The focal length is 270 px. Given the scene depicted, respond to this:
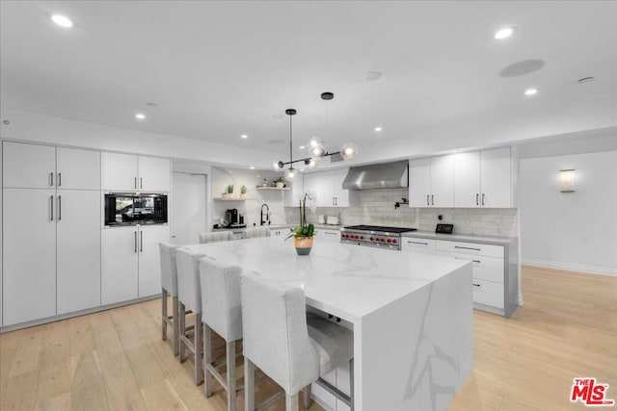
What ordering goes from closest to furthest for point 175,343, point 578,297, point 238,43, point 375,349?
point 375,349 → point 238,43 → point 175,343 → point 578,297

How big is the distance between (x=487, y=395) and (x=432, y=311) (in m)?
1.04

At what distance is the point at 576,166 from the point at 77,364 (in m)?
8.56

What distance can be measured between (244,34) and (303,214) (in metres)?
1.49

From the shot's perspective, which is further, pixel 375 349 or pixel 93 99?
pixel 93 99

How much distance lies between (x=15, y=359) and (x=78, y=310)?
1.05 meters

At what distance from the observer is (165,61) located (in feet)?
6.94

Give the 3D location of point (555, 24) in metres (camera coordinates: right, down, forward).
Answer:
(1.53, -1.12, 1.69)

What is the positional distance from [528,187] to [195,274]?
7.30 metres

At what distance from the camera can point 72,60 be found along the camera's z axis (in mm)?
2088

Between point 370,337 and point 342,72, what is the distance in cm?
203

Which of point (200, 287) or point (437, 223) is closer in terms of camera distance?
point (200, 287)

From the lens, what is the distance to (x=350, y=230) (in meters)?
5.18

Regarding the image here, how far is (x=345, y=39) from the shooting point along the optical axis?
185 centimetres

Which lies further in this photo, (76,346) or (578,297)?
(578,297)

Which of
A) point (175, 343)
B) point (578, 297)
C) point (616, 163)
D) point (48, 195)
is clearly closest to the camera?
point (175, 343)

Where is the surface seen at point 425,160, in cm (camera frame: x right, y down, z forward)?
(191, -74, 443)

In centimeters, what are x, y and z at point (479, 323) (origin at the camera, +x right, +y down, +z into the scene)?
(205, 142, 326)

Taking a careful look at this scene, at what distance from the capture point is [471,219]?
14.1 ft

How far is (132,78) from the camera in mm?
2383

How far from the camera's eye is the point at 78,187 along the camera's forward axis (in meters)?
3.59

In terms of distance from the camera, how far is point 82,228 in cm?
361

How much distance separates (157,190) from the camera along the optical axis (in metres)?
4.23
